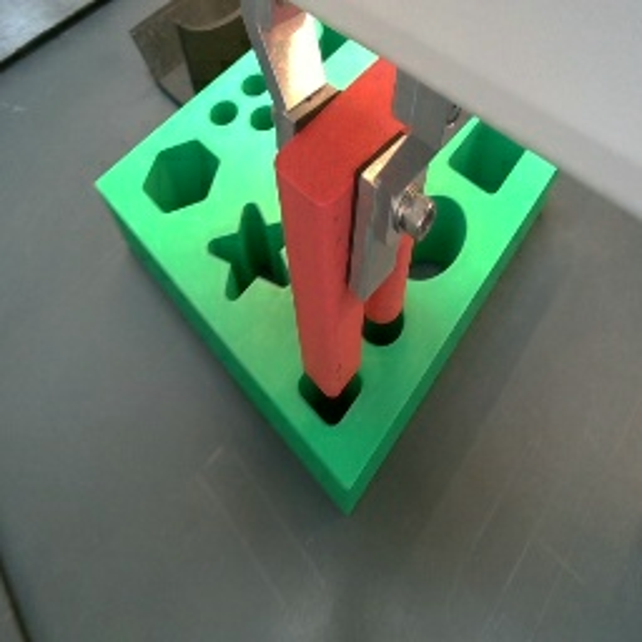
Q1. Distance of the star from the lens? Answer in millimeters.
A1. 260 millimetres

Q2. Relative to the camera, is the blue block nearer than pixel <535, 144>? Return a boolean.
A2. blue block not visible

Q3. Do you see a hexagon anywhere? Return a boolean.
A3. true

